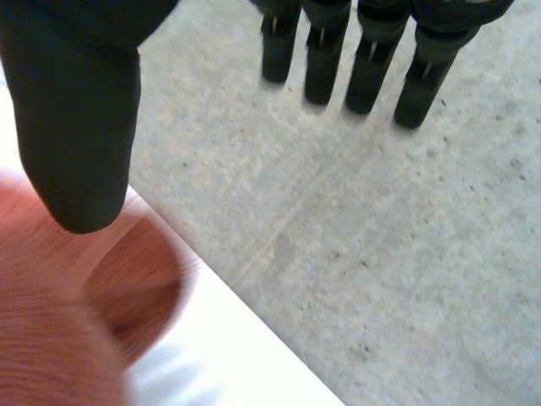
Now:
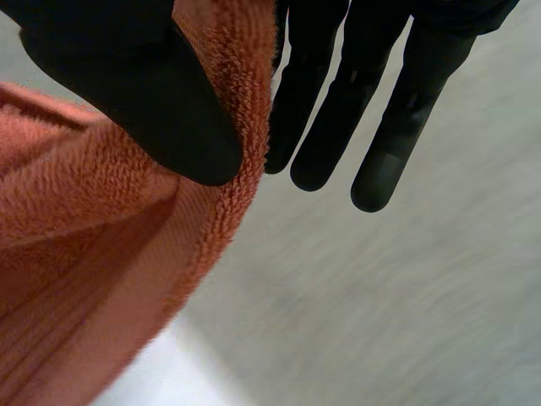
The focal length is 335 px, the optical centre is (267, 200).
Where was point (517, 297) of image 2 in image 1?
out of view
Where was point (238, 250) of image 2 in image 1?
[450, 344]
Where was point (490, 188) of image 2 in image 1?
out of view
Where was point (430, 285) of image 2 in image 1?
out of view
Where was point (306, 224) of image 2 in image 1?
[535, 302]
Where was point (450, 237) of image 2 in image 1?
out of view
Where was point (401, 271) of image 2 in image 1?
out of view
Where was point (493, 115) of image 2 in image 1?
out of view
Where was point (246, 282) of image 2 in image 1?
[470, 384]
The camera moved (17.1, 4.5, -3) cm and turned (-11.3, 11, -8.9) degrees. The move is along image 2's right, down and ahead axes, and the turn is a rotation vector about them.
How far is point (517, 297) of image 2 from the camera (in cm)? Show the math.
Match in image 1: out of view, so can't triangulate
Depth ≈ 48.2 cm
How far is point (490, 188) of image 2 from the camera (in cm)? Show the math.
Match in image 1: out of view, so can't triangulate
Depth ≈ 48.8 cm
